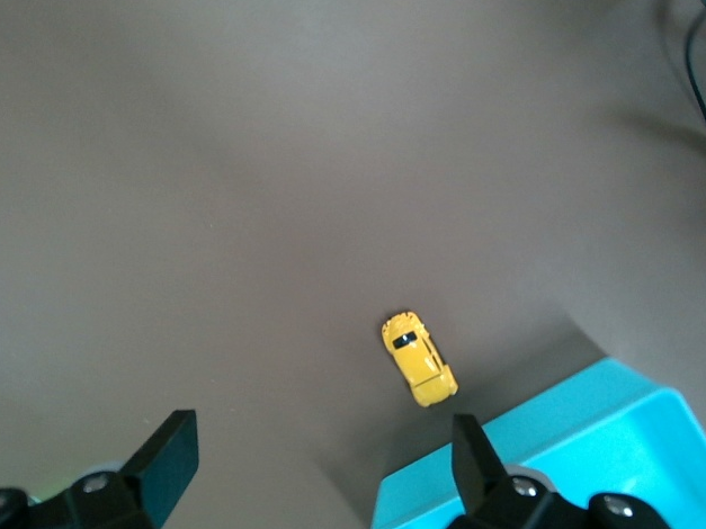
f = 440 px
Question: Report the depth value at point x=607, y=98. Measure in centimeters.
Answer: 42.6

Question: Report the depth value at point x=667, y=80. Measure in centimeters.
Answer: 41.9

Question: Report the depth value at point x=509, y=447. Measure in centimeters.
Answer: 41.6

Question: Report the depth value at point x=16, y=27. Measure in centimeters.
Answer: 46.1

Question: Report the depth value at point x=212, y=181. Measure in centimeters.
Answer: 47.2

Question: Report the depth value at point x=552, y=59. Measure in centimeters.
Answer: 42.4

